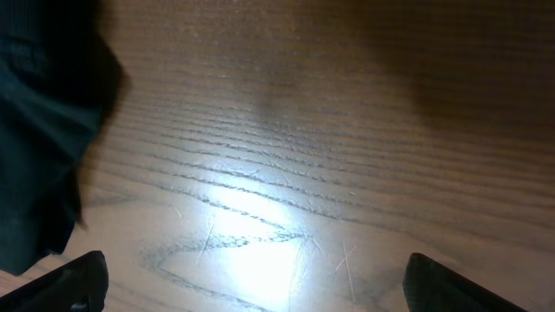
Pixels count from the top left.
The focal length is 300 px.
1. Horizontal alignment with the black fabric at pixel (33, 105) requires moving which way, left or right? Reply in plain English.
From the hand's current position, the black fabric at pixel (33, 105) is to the left.
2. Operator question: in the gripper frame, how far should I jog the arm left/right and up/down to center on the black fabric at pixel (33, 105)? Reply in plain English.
The alignment correction needed for the black fabric at pixel (33, 105) in the gripper's own frame is 122 mm left and 33 mm up.
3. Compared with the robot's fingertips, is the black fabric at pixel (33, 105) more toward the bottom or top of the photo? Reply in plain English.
The black fabric at pixel (33, 105) is nearer the top of the photo than the robot's fingertips.
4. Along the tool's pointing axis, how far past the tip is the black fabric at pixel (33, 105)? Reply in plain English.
The remaining forward travel before the fingers are even with the black fabric at pixel (33, 105) is 90 mm.
